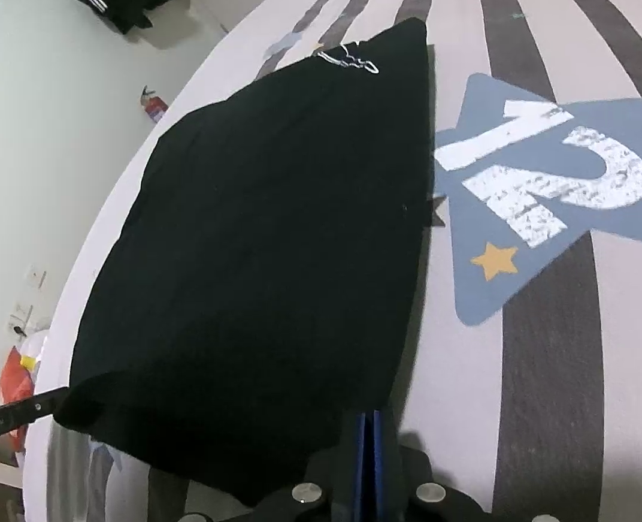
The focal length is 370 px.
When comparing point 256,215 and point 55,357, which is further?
point 55,357

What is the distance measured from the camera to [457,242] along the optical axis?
0.543 feet

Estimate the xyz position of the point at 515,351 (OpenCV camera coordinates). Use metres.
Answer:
(0.075, 0.033, 0.126)

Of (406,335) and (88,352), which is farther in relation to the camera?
(88,352)

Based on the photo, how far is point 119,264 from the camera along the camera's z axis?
0.318 metres

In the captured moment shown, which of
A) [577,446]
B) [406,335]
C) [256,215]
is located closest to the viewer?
[577,446]

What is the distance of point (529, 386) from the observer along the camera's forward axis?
0.379ft

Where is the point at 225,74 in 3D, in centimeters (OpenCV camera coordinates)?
(-15.9, -30.4, 53.2)

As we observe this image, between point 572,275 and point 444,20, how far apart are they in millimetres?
312

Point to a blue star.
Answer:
[578,195]

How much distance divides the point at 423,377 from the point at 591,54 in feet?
0.883

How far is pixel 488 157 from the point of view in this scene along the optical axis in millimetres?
184

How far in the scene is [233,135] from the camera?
30.4 cm

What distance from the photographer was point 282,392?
154mm

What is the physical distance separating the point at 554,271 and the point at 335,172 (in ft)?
0.442

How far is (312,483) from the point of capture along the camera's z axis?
7.5cm

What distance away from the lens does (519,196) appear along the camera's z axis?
16.1 centimetres

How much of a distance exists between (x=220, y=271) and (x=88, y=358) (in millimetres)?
174

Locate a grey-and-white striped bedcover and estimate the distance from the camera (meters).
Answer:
(638, 388), 0.091 meters
